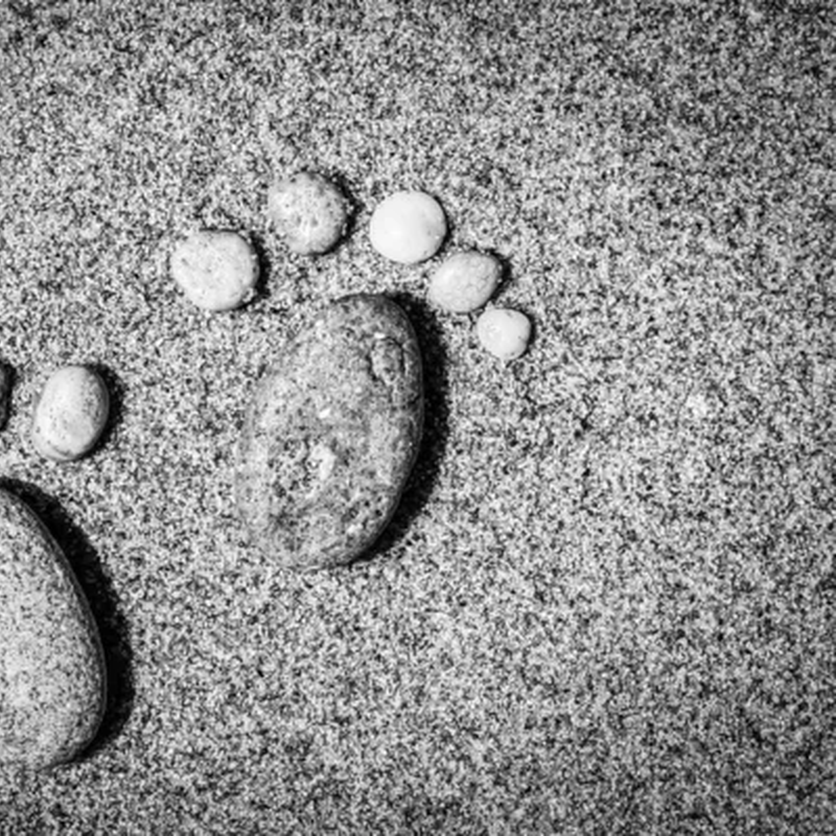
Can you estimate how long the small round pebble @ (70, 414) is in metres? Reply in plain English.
Roughly 0.021 m at its longest.

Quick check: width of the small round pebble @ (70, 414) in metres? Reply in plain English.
About 0.015 m across.

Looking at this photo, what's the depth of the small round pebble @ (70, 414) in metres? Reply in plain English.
Roughly 0.313 m.

